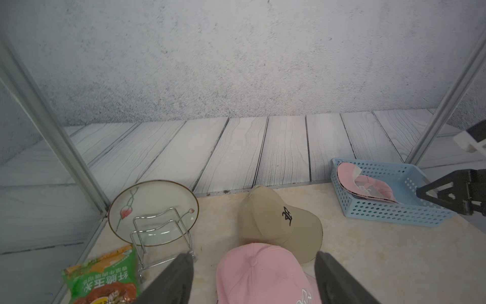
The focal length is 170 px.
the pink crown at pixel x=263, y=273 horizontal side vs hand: Right.
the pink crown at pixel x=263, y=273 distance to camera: 29.9 centimetres.
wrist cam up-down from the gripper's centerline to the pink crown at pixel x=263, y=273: 21.1 centimetres down.
